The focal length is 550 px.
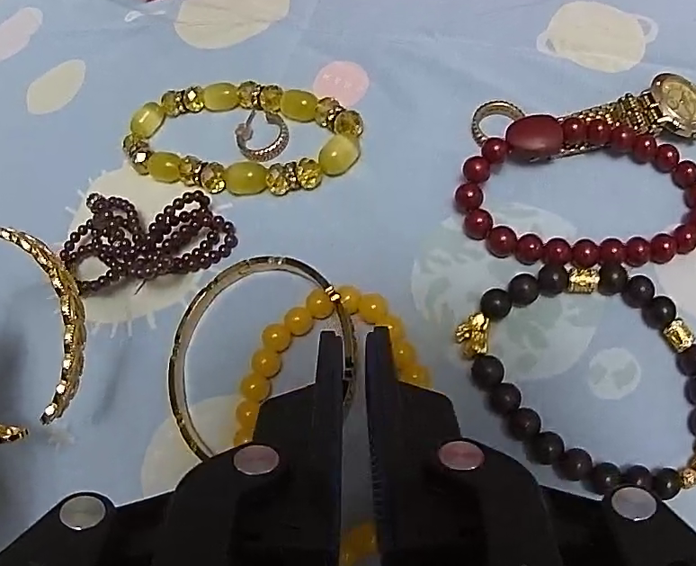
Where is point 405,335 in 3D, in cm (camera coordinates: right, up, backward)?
(1.5, -1.3, -14.2)

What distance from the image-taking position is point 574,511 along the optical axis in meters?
0.074

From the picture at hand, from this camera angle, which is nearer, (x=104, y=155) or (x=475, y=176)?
(x=475, y=176)

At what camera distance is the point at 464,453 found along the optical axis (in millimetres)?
81

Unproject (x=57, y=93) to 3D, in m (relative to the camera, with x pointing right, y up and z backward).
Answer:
(-0.131, 0.081, -0.215)

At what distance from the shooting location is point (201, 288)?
0.529 ft

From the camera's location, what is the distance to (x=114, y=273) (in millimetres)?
166

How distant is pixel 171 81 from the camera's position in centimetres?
19.9

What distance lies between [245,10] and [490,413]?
0.179 m

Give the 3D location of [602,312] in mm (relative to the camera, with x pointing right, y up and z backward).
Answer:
(65, -9, -133)

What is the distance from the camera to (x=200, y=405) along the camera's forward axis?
0.146 metres

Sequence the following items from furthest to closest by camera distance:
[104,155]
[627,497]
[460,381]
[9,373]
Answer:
[104,155]
[9,373]
[460,381]
[627,497]

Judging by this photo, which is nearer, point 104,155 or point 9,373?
point 9,373

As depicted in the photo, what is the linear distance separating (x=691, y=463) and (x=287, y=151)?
148mm

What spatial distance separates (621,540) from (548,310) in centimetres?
8.0

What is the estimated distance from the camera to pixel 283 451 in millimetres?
84

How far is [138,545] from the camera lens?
69mm

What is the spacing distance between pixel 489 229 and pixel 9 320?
162 mm

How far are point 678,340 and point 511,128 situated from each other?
0.075 m

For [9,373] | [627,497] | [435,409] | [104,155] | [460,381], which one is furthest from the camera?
[104,155]

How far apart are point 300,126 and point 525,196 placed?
75 millimetres

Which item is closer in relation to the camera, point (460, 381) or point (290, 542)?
point (290, 542)

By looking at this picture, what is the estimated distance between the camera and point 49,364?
0.529ft
